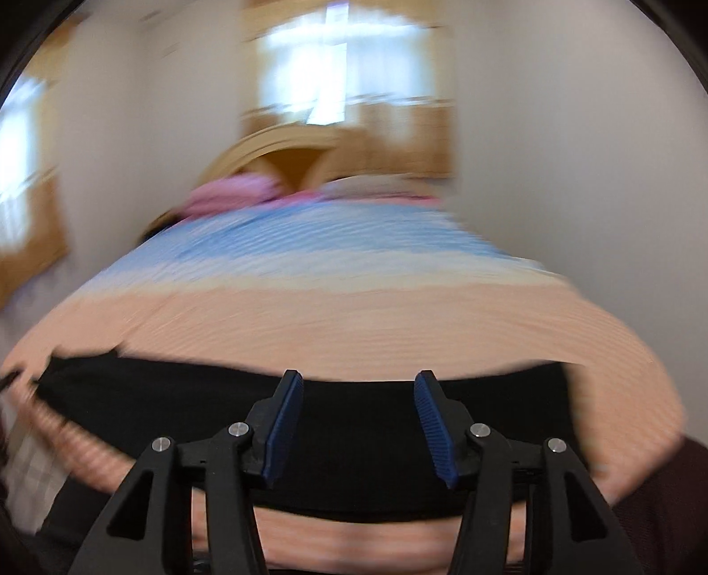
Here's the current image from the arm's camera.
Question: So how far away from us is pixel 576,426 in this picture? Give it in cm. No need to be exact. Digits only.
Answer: 16

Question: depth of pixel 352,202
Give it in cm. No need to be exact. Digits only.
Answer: 140

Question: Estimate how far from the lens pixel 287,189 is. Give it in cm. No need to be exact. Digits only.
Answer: 184

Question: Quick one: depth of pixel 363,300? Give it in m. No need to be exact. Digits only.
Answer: 0.46

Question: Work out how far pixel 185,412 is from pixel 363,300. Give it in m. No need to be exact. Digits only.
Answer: 0.32

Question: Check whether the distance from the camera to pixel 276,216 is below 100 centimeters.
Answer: no

